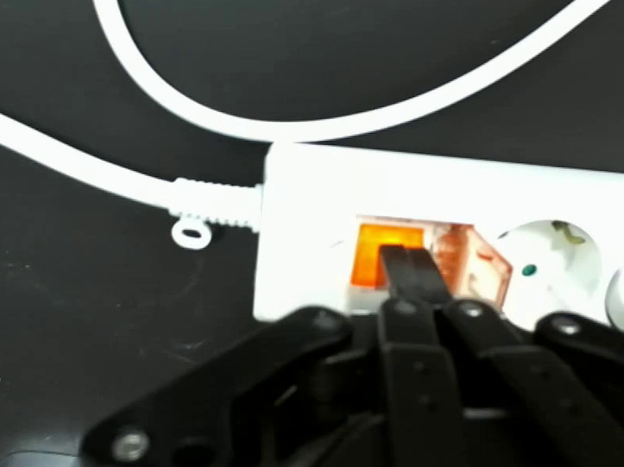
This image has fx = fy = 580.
Question: Find the white power strip and give the pixel. Answer "absent" if you can't see it.
Answer: (307, 248)

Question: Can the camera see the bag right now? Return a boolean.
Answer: false

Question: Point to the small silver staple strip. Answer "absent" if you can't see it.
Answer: absent

Question: Depth estimate for the spot at pixel (600, 153), please. Spell it out.
Answer: twenty centimetres

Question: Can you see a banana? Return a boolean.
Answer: false

